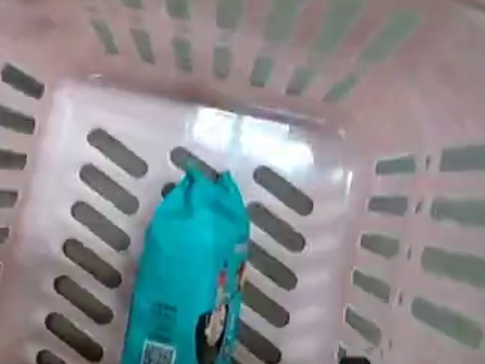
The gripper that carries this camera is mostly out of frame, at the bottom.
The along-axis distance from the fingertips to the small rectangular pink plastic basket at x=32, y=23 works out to 0.072 m.
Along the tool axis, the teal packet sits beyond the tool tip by 0.071 m.
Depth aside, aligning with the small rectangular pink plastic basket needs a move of 0.056 m left and 0.098 m up.
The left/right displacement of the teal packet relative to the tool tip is 0.002 m right.
